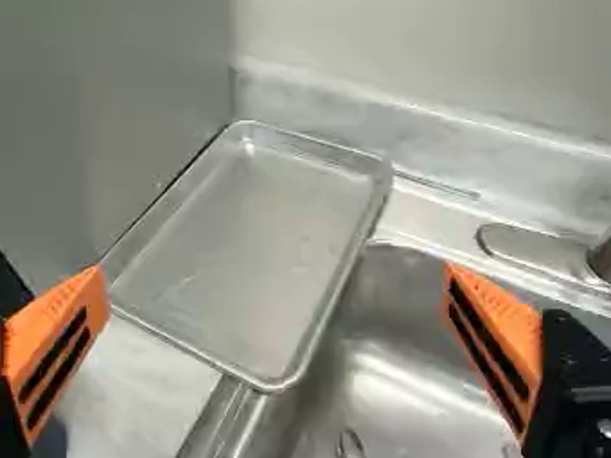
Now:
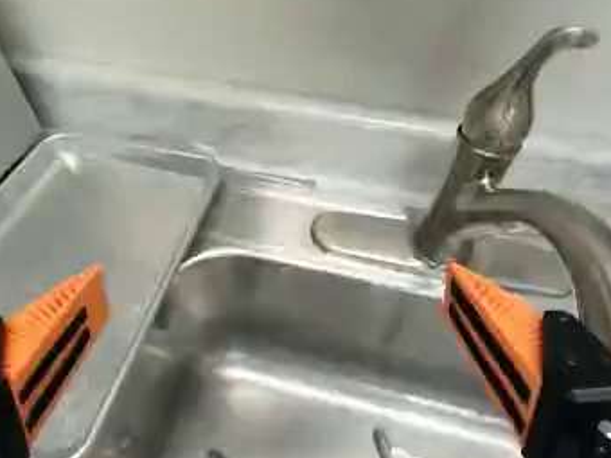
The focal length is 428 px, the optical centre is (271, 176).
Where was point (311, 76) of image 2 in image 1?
[498, 96]
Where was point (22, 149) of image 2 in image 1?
[216, 131]
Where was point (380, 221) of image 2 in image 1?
[543, 237]
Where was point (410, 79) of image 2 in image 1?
[601, 109]
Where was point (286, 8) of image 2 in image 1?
[493, 31]
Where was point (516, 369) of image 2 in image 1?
on the gripper
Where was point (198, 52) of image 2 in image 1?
[392, 64]
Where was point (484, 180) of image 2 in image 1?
out of view
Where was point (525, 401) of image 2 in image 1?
on the gripper
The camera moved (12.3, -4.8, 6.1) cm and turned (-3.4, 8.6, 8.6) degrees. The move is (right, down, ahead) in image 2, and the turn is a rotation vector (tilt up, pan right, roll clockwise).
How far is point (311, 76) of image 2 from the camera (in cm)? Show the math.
Same point in image 1: (498, 96)
Lens distortion: small
Corrected for the turn = (498, 96) rotated by (3.4, -8.6, -8.6) degrees = (409, 48)
Disparity in x = 409 - 311 = 98 px
Pixels from centre = 409 - 271 = 138 px
Depth = (focal length * move right - pixels from centre * move ahead) / disparity = (428 * 12.3 - 138 * 6.1) / 98 = (5264.4 - 841.8) / 98 = 4422.6 / 98 = 45.1 cm
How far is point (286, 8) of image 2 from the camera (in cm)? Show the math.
Same point in image 1: (493, 31)
Lens distortion: small
Corrected for the turn = (493, 31) rotated by (3.4, -8.6, -8.6) degrees = (397, -14)
Disparity in x = 397 - 286 = 111 px
Pixels from centre = 397 - 271 = 126 px
Depth = (focal length * move right - pixels from centre * move ahead) / disparity = (428 * 12.3 - 126 * 6.1) / 111 = (5264.4 - 768.6) / 111 = 4495.8 / 111 = 40.5 cm
